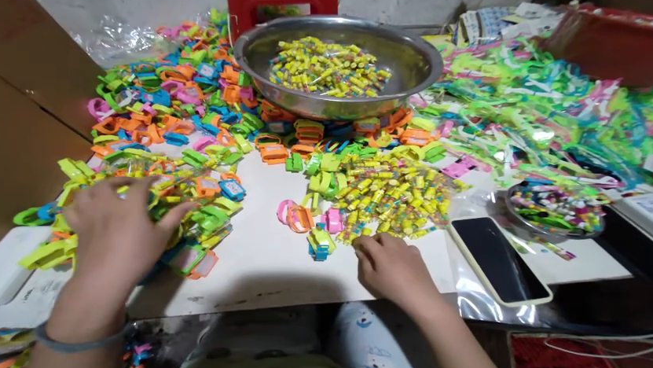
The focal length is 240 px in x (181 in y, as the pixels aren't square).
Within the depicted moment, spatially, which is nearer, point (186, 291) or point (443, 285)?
point (186, 291)

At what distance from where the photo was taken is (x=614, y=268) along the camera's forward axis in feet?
1.375

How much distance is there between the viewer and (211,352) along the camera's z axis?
308 millimetres

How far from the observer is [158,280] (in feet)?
1.075

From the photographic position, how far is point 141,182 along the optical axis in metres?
0.248

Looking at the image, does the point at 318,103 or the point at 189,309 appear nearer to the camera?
the point at 189,309

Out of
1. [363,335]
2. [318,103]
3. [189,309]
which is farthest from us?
[318,103]

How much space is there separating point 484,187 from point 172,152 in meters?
0.684

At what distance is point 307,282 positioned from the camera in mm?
351

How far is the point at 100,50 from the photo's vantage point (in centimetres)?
71.7

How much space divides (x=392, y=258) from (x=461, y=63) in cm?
63.2

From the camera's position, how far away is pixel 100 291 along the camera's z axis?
0.581 ft

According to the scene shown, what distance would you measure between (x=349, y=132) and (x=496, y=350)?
657 millimetres

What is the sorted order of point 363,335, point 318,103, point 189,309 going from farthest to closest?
point 318,103 > point 363,335 > point 189,309

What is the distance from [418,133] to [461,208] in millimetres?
229

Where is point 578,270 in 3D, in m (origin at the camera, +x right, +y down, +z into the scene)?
(0.384, 0.177, 0.409)

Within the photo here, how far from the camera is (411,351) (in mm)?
337

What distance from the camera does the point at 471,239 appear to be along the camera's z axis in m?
0.486

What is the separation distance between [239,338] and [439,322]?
262 millimetres

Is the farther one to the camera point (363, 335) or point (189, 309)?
point (363, 335)

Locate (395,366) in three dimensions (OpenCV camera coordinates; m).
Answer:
(0.090, 0.324, 0.322)

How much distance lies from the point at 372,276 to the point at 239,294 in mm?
191

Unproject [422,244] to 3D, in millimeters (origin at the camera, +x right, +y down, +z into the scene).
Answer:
(157, 134, 419)
